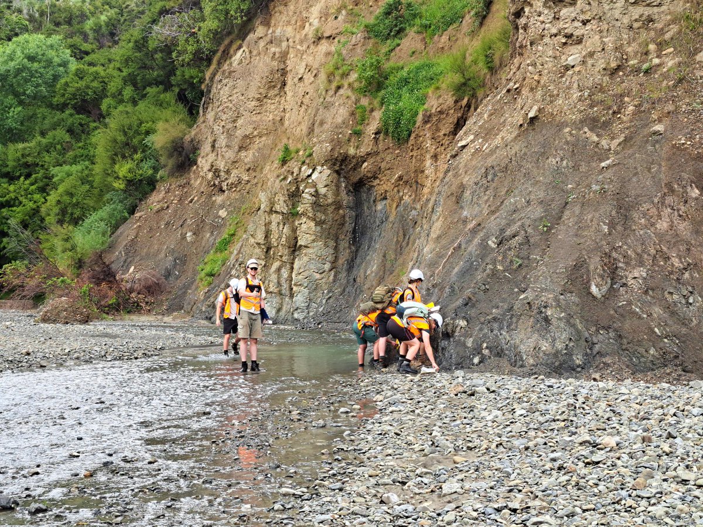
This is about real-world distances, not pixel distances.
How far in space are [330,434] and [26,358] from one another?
30.2 ft

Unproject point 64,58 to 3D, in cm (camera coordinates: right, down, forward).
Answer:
(-2113, -1513, 4991)

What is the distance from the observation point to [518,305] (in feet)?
36.2

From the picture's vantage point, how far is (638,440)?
19.3 feet

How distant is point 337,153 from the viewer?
23.6 metres

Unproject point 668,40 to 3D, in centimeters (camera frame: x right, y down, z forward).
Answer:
(635, -446, 1355)

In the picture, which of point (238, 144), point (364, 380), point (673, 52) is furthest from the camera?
point (238, 144)

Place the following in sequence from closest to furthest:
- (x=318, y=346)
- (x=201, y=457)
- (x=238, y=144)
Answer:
1. (x=201, y=457)
2. (x=318, y=346)
3. (x=238, y=144)

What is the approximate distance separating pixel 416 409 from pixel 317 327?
45.2 ft

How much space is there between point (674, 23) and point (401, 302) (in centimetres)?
806

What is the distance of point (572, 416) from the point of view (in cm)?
693

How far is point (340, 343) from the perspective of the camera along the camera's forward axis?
17.6 m

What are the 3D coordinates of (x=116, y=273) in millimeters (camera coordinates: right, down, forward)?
(-11302, 494, 32625)

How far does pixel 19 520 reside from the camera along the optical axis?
5.09 meters

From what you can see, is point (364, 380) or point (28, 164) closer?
point (364, 380)

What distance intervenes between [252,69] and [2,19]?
43.8 m

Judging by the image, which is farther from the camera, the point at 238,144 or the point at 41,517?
the point at 238,144

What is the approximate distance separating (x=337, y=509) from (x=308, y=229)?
61.3 feet

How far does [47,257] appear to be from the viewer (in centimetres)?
3362

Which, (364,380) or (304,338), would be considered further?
(304,338)

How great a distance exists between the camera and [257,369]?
12516 millimetres

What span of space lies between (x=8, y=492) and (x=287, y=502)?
239cm

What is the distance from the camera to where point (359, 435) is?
24.7 ft
